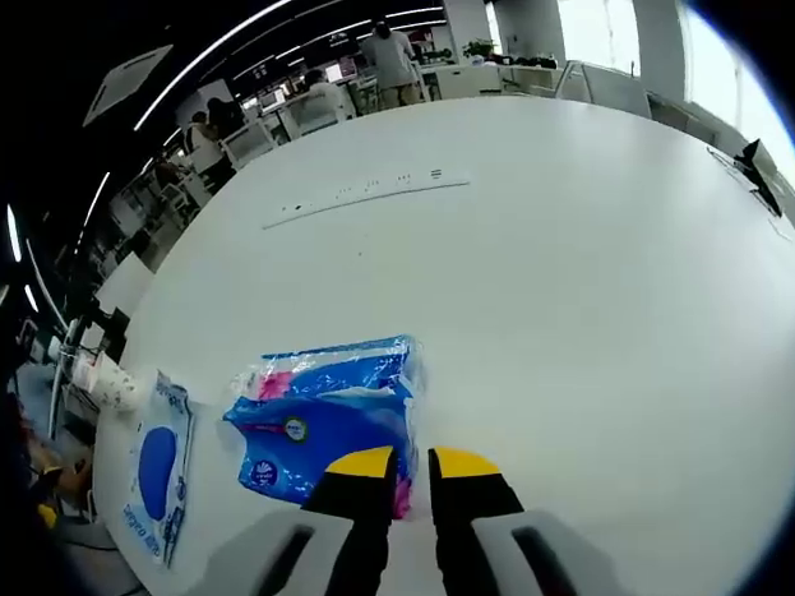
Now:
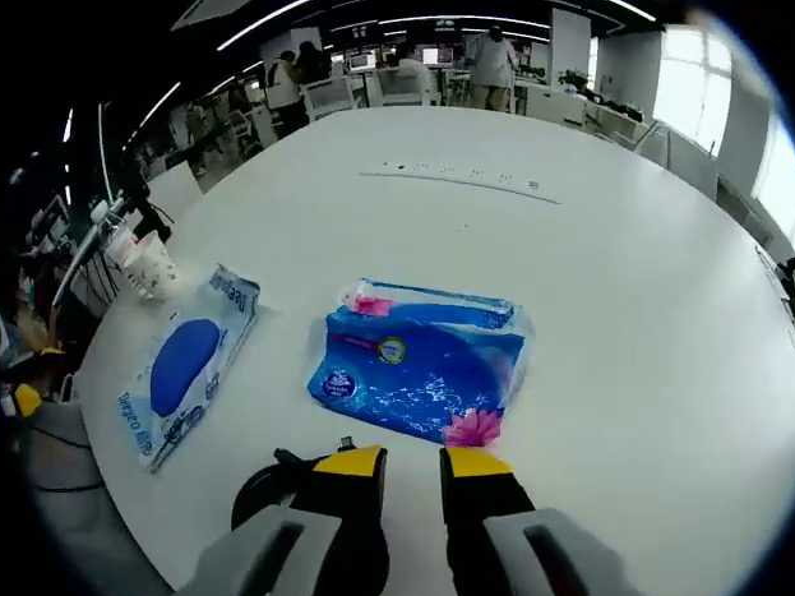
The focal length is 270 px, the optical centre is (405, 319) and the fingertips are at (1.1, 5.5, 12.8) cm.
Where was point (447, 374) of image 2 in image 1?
[350, 442]
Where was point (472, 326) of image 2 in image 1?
[360, 387]
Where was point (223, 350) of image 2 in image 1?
[179, 453]
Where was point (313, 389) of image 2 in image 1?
[244, 481]
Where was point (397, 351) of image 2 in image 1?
[300, 430]
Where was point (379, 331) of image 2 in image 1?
[278, 413]
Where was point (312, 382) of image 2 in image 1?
[241, 474]
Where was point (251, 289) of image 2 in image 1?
[181, 392]
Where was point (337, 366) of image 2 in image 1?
[257, 454]
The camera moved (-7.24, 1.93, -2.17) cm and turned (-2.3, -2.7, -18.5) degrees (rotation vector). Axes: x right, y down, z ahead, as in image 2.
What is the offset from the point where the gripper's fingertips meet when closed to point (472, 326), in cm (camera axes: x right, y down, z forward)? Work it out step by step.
Match in image 1: (360, 387)
Lens distortion: small
Without the rotation = (360, 387) rotated by (2.3, 2.7, 18.5) degrees = (356, 360)
Disparity in x = 356 − 472 = -116 px
Pixels from centre = 356 − 405 = -49 px
Depth = (focal length × move right − pixels from centre × move ahead) / disparity = (270 × (-7.24) − (-49) × (-2.17)) / (-116) = (-1954.8 − 106.33) / (-116) = -2061.13 / (-116) = 17.8 cm
Right of the camera = (x − centre x) × depth / focal length = (472 − 405) × 17.8 / 270 = 4.4 cm
Down from the camera = (y − centre y) × depth / focal length = (326 − 319) × 17.8 / 270 = 0.5 cm
From the fingertips = (right, down, depth) − fingertips = (4.4, 0.5, 17.8) − (1.1, 5.5, 12.8) = (3.3, -5.0, 5.0) cm
Between the fingers? no
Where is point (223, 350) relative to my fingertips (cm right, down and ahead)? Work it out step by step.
Match in image 1: (179, 453)
Lens distortion: too large to triangulate
Estimated depth ≈ 19.6 cm
Right of the camera ≈ -15.9 cm
Down from the camera ≈ 2.7 cm
From the fingertips = (right, down, depth) − fingertips = (-15.9, 2.7, 19.6) − (1.1, 5.5, 12.8) = (-17.0, -2.8, 6.8) cm
Between the fingers? no
